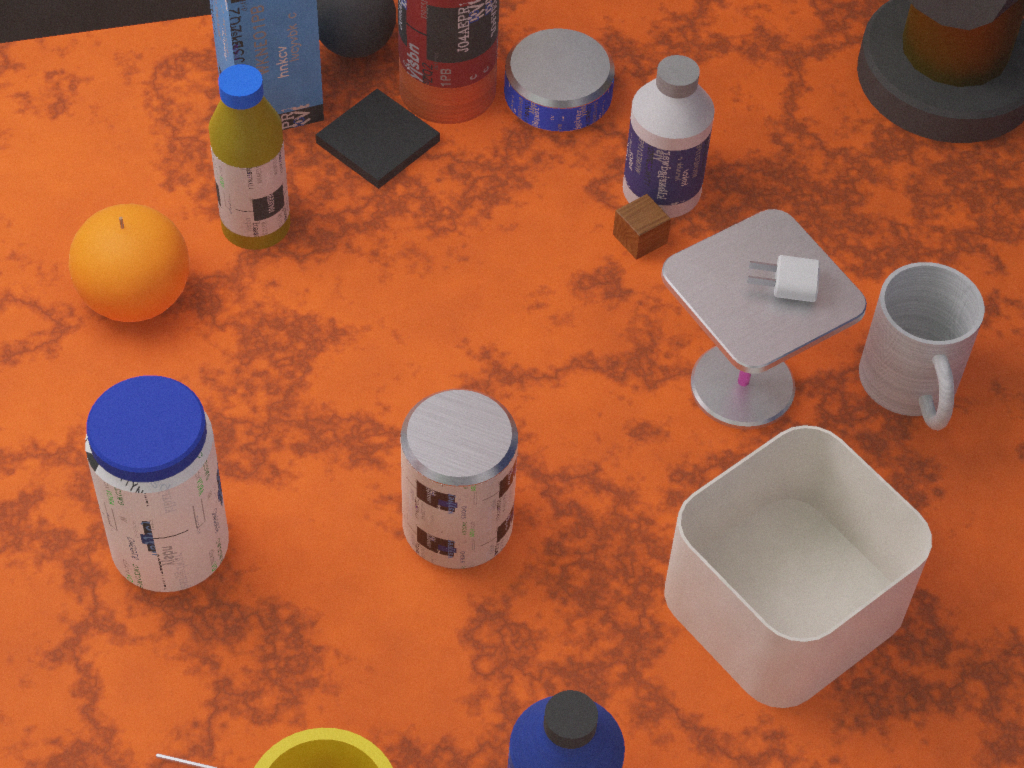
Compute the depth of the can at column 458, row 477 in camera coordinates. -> That's 1.25 metres.
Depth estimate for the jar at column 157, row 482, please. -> Looks like 1.22 metres.
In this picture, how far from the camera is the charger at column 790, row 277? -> It's roughly 1.33 metres from the lens.
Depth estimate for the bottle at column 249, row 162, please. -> 1.42 metres or so.
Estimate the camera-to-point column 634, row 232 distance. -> Depth: 1.48 metres.
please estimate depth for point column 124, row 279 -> Close to 1.40 metres.
